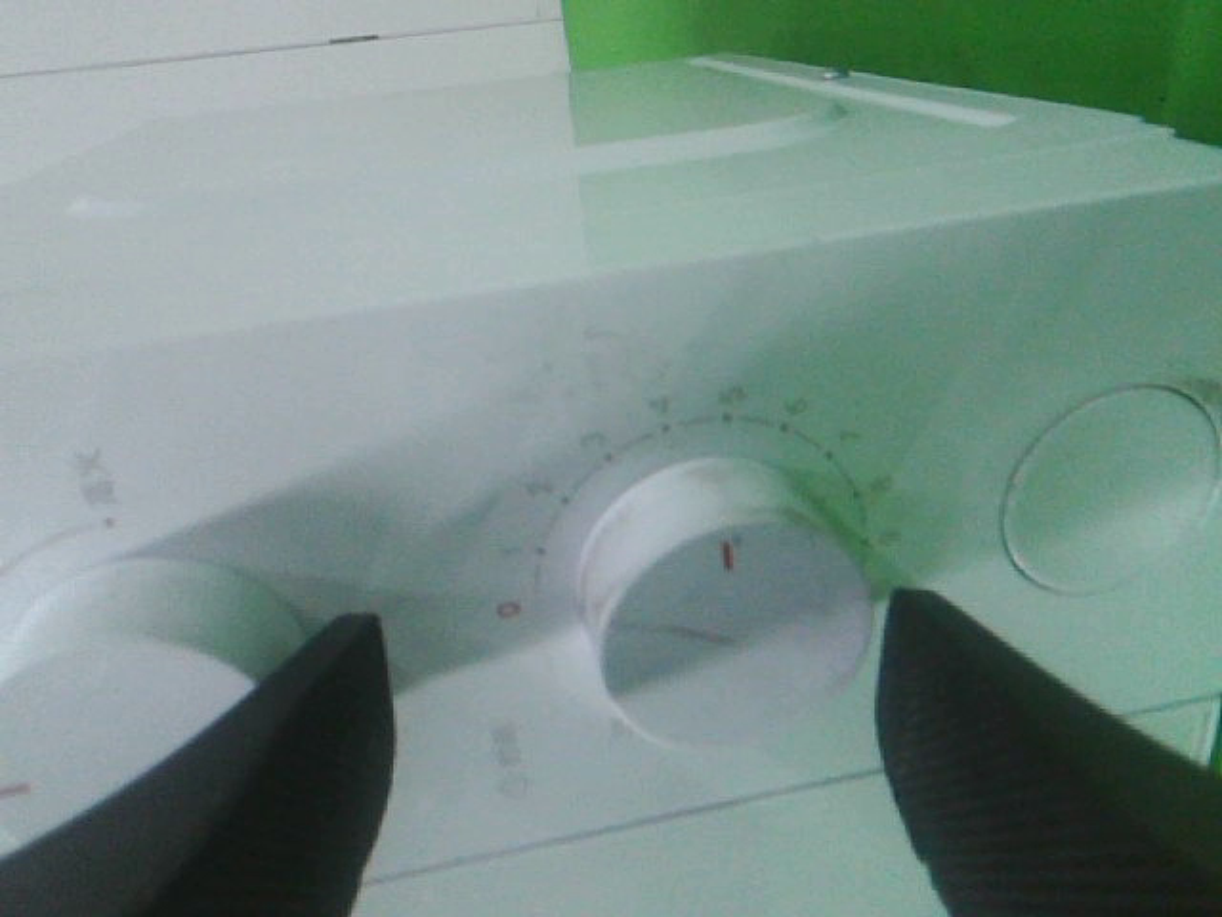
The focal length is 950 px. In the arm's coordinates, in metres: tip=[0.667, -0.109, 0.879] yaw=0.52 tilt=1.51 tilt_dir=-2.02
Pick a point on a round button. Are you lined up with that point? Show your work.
Round button: pixel (1112, 488)
Going straight down, the gripper lands at: (621, 671)
Offset right in the picture ≈ -0.023 m (measured parallel to the ground, though from here the point appears right of the landing spot)
Offset up in the picture ≈ -0.002 m
Picture right, in the arm's axes = (cos(yaw), sin(yaw)) = (cos(0.52), sin(0.52)) = (0.868, 0.497)
Picture up, in the arm's axes = (-sin(yaw), cos(yaw)) = (-0.497, 0.868)
Move = offset right × picture right + offset up × picture up = -0.023 × (0.868, 0.497) + (-0.002) × (-0.497, 0.868) = (-0.019, -0.013) m
New position = tip + move = (0.667, -0.109) + (-0.019, -0.013) = (0.648, -0.122) m
Distance to move = √((-0.019)² + (-0.013)²) = 0.023 m
Lined up (within 0.02 m)? 0.023 ≥ 0.02, so no
